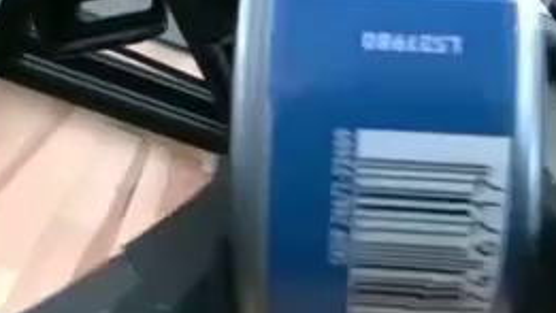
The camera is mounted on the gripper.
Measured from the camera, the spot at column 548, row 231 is 9 centimetres away.
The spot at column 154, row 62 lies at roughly 69 centimetres from the camera.
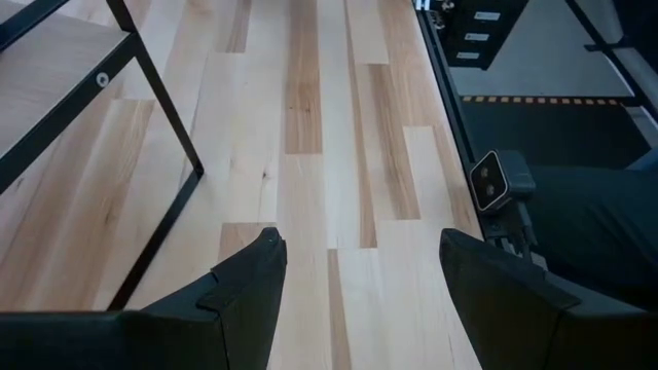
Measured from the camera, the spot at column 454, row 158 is 34 centimetres away.
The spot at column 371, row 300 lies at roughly 27 centimetres from the camera.
